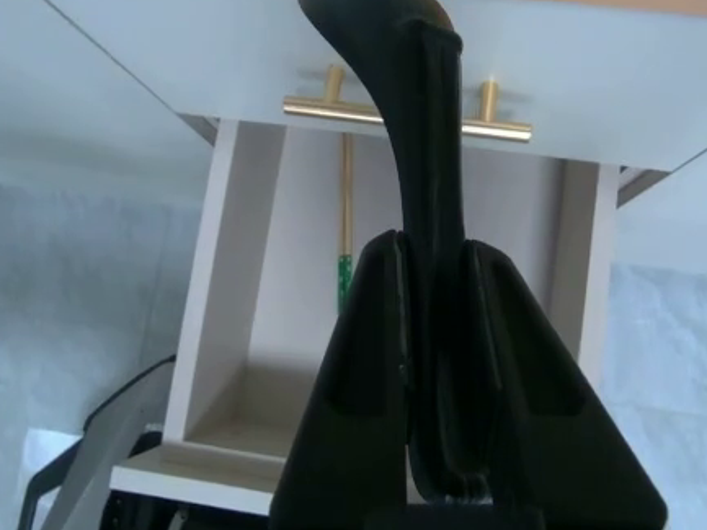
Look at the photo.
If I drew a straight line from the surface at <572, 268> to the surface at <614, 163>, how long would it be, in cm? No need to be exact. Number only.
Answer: 10
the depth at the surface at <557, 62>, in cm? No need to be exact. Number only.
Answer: 30
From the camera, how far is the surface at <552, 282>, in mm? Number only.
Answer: 556
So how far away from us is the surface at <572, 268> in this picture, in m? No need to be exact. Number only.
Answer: 0.49
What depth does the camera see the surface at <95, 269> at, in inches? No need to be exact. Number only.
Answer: 42
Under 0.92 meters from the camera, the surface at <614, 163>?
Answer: yep
